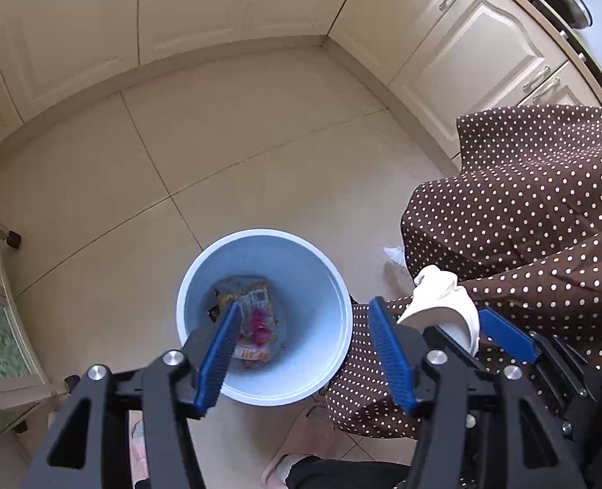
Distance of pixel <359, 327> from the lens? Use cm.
~37.2 cm

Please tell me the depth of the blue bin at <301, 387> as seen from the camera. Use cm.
~34.9 cm

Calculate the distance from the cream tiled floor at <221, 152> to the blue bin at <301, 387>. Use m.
~0.626 m

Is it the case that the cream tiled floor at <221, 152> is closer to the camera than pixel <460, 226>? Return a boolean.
False

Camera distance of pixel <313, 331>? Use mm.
~484 mm

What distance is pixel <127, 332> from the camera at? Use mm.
~490 mm

